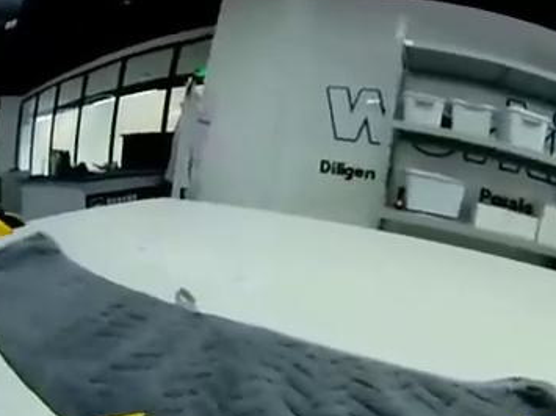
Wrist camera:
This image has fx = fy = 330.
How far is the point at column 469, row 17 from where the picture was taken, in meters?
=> 2.15 m
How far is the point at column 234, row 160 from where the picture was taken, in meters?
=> 2.89 m
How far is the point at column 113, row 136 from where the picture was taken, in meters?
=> 4.32 m
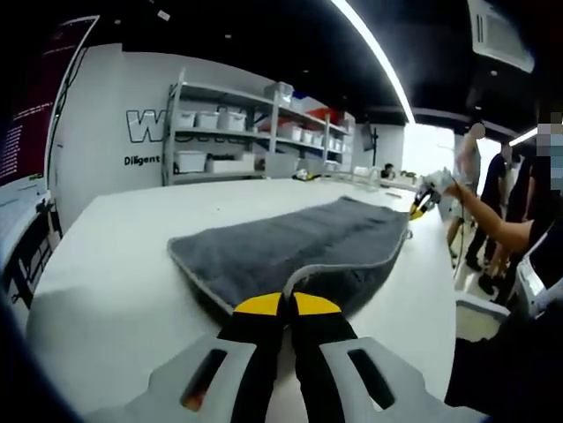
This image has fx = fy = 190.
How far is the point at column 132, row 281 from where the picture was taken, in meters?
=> 0.18 m
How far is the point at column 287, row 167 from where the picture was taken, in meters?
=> 2.72 m
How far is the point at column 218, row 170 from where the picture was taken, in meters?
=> 2.43 m
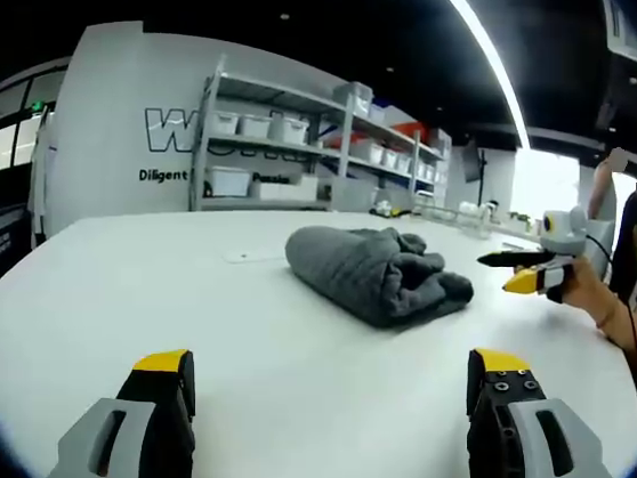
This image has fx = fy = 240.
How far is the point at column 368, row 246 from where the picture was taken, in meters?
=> 0.24 m
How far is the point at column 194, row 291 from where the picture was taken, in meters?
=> 0.25 m
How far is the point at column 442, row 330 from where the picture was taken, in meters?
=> 0.22 m
